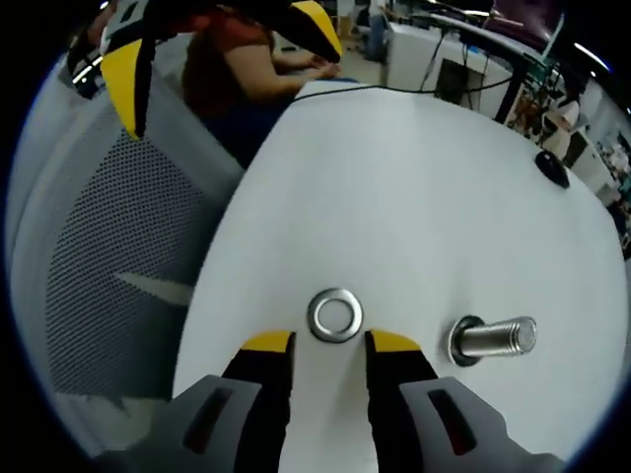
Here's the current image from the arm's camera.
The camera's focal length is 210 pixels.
Stretching a string straight from the camera to each, which of the large bolt located at (474, 340) or the small washer located at (345, 296) needs less string?
=> the large bolt
From the camera's view, which side of the large bolt located at (474, 340) should I push, left or right, to slide it toward the small washer located at (345, 296)?
=> right
If the large bolt located at (474, 340) and the small washer located at (345, 296) swapped places, would the large bolt located at (474, 340) end up closer to the camera than it is now?
=> no
A guess about which side of the small washer located at (345, 296) the large bolt located at (474, 340) is on turned out incorrect. Which side was guessed, left or right?
=> left
